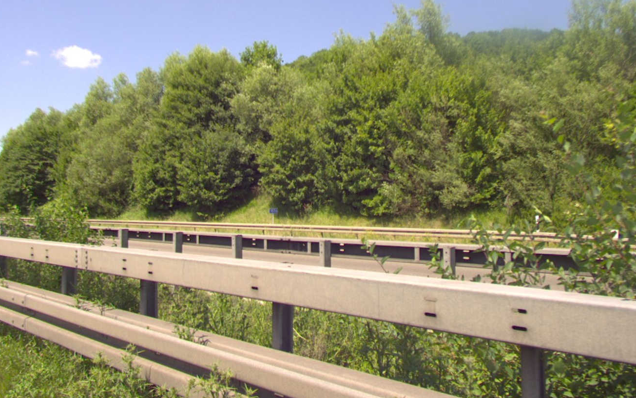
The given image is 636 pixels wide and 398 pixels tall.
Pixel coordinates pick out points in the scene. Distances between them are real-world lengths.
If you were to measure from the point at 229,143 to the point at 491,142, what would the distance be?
19050mm

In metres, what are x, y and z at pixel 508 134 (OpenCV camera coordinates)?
(8.44, -2.80, 22.21)

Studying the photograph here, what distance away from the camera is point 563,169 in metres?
22.8

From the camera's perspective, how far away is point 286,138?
30.5m

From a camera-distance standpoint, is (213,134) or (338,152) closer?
(338,152)

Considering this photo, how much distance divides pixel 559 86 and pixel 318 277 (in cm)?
1789

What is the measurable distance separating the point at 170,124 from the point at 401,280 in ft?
103

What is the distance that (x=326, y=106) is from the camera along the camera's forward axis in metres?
29.0

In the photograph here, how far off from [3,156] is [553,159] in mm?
73441

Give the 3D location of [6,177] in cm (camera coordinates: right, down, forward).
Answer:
(-3795, -253, 5699)

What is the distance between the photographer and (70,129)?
61.8m

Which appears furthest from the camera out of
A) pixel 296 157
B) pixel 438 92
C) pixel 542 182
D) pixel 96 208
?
pixel 96 208

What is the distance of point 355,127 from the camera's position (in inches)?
1085

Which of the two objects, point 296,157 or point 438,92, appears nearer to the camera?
point 438,92

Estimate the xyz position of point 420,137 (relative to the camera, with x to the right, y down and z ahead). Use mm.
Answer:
(4920, -2892, 23740)

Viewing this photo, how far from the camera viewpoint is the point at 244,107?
116 feet

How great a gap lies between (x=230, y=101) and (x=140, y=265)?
31.5 meters

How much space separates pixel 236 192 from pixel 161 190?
7017 mm

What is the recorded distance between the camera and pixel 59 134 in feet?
186

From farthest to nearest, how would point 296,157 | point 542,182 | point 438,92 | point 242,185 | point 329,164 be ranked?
point 242,185 > point 296,157 > point 329,164 > point 438,92 > point 542,182

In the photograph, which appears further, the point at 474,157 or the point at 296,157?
the point at 296,157

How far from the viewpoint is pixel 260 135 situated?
36.9 metres

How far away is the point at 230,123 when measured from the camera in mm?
38556
